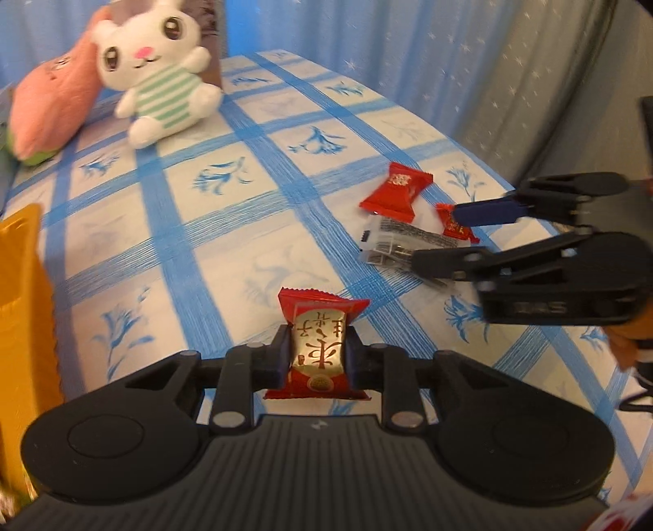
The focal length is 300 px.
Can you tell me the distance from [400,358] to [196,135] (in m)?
0.322

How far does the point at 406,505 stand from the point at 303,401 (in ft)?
0.438

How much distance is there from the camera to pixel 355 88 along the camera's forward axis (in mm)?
406

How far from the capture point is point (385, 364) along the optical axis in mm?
89

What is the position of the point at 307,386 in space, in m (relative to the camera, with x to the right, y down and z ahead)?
(-0.005, 0.057, 0.129)

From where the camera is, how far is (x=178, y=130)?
300mm

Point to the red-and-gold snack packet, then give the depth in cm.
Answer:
(320, 351), 13.3 cm

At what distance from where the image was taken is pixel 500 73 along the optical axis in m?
0.738

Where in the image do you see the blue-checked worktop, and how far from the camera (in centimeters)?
[229, 229], 23.6 centimeters

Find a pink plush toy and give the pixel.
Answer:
[51,110]

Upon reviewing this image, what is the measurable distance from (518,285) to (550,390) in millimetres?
149

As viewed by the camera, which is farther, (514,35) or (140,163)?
(514,35)

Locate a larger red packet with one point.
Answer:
[395, 192]

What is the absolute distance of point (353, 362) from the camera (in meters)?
0.104

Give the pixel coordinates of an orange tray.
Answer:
[23,294]

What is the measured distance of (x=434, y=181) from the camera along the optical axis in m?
0.295

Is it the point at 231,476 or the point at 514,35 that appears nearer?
the point at 231,476

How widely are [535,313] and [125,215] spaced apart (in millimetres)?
305

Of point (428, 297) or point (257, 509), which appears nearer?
point (257, 509)

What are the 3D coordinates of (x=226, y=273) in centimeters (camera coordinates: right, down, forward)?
(-6.7, 1.0, 21.4)

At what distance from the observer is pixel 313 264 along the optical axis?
0.737 ft

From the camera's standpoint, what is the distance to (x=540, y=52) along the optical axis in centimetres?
62.2

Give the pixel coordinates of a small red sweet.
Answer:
[454, 226]
